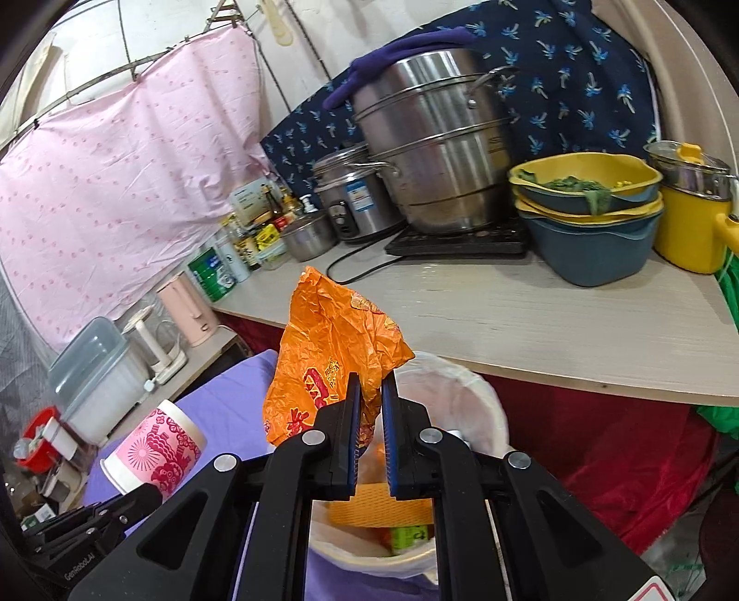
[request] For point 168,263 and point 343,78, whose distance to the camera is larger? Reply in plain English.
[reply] The farther one is point 168,263.
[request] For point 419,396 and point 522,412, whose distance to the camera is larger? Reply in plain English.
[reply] The farther one is point 419,396.
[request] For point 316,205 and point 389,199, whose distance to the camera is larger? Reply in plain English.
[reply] The farther one is point 316,205.
